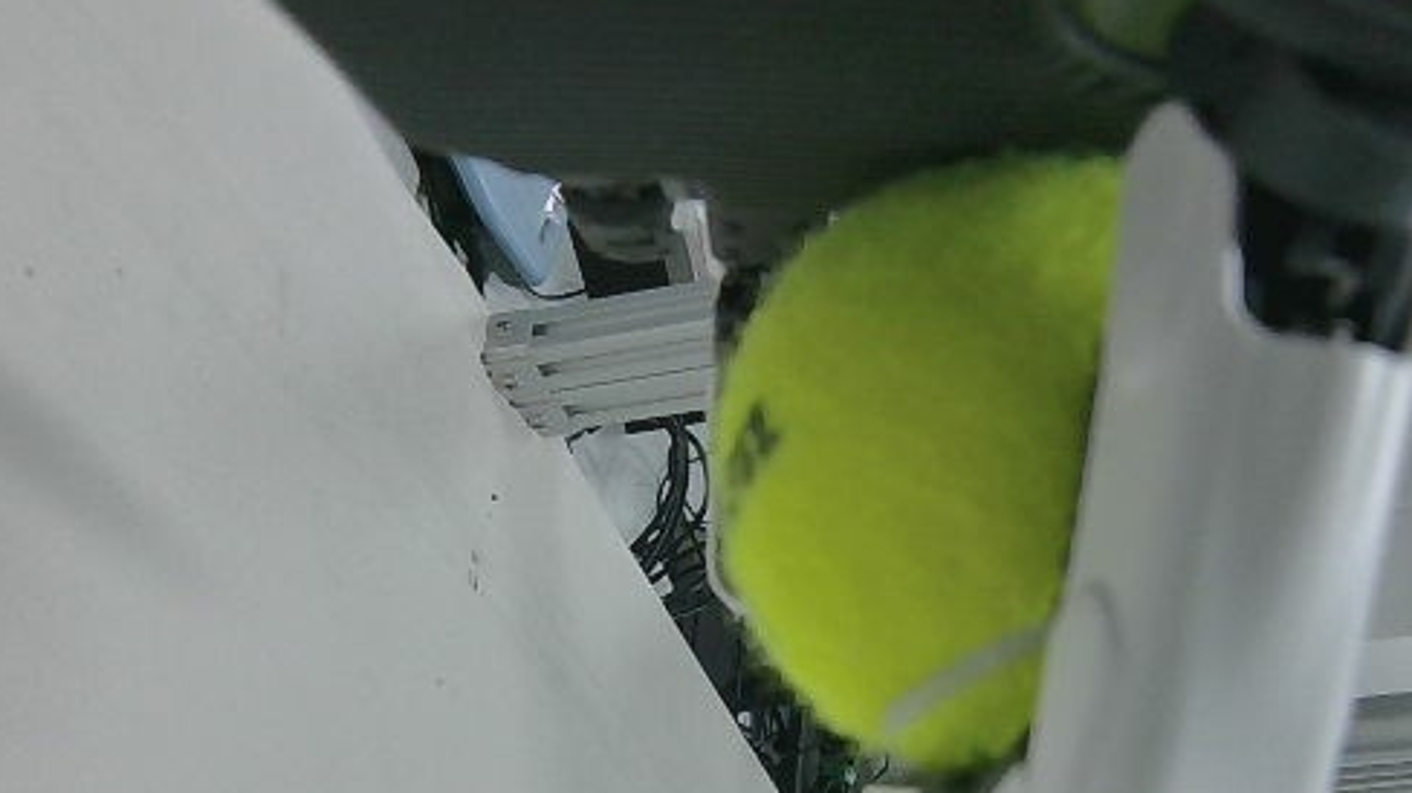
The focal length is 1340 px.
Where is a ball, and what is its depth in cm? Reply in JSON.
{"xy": [907, 377], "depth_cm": 10.4}
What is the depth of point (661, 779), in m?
0.825
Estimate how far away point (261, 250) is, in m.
0.480
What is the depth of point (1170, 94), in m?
0.088
